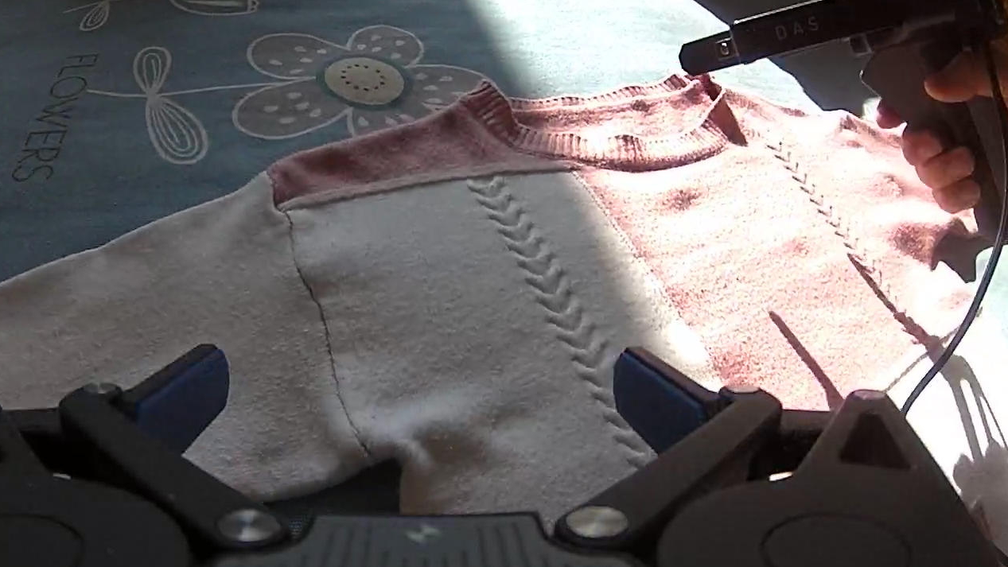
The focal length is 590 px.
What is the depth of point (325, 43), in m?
0.429
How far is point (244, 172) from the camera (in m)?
0.320
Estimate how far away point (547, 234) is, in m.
0.303
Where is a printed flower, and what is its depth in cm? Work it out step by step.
Location: (373, 82)
Edge pixels: (258, 89), (473, 71)
Apparent span = sqrt((473 - 258)^2 + (89 - 71)^2) = 216 px
Real span ≈ 15.3 cm
Depth = focal length * real span / apparent span = 590 * 15.3 / 216 = 41.8 cm
